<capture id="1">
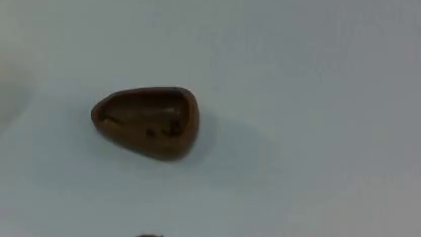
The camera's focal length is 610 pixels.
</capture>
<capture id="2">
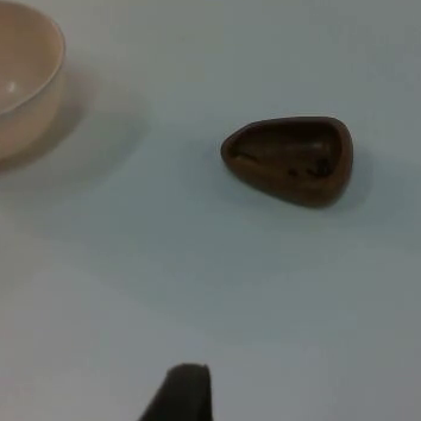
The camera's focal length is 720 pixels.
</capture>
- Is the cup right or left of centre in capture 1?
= left
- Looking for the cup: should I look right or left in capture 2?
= right
